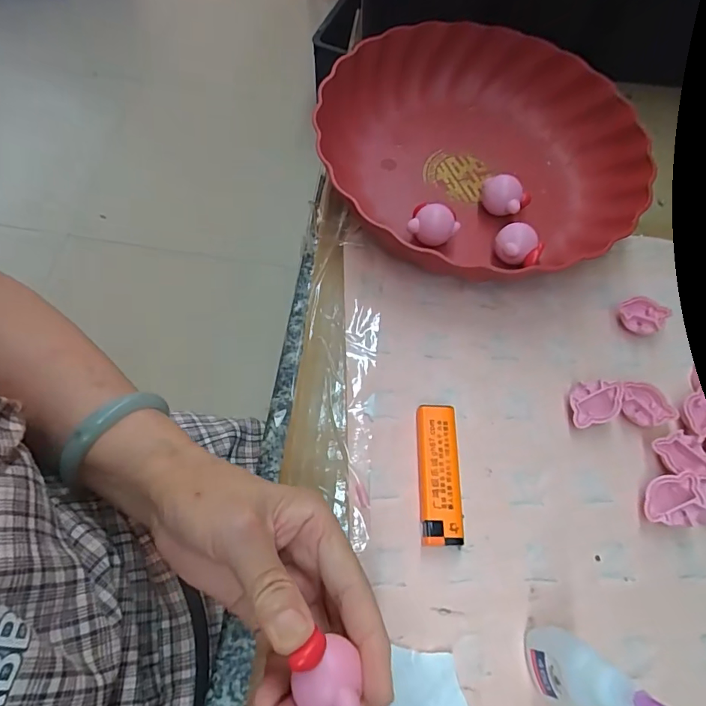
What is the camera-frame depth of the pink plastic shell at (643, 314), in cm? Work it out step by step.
Edge pixels: (616, 315), (670, 315)
Real size parallel to the image plane ≈ 3.9 cm
Apparent size = 670 − 616 = 54 px
Focal length ≈ 460 px
Depth = focal length × real size / apparent size = 460 × 3.9 / 54 = 33.2 cm
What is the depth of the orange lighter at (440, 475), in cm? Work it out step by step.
Edge pixels: (436, 405), (442, 546)
Real size parallel to the image plane ≈ 8.4 cm
Apparent size = √((442 − 436)² + (546 − 405)²) = 141 px
Depth = focal length × real size / apparent size = 460 × 8.4 / 141 = 27.4 cm
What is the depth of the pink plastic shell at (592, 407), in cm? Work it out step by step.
Edge pixels: (568, 404), (622, 404)
Real size parallel to the image plane ≈ 3.5 cm
Apparent size = 622 − 568 = 54 px
Depth = focal length × real size / apparent size = 460 × 3.5 / 54 = 29.8 cm
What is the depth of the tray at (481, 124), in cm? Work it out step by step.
Edge pixels: (316, 144), (651, 144)
Real size parallel to the image plane ≈ 26.4 cm
Apparent size = 651 − 316 = 335 px
Depth = focal length × real size / apparent size = 460 × 26.4 / 335 = 36.3 cm
